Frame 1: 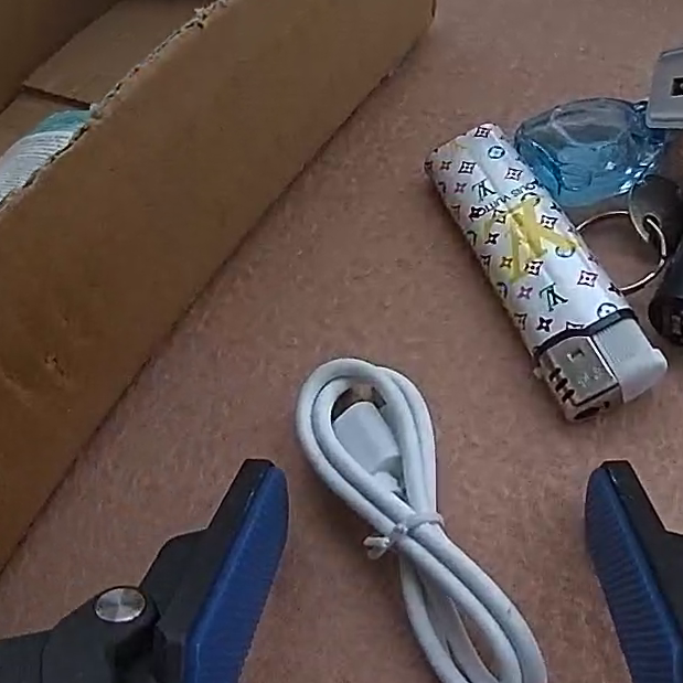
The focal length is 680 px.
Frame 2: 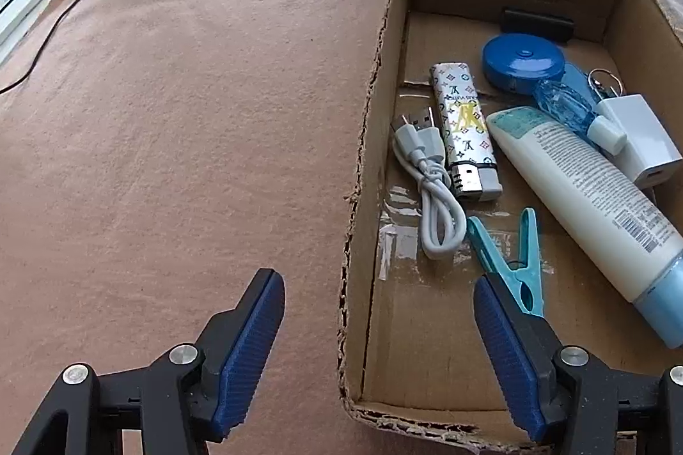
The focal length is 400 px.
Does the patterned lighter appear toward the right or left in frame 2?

right

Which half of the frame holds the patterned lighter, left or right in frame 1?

right

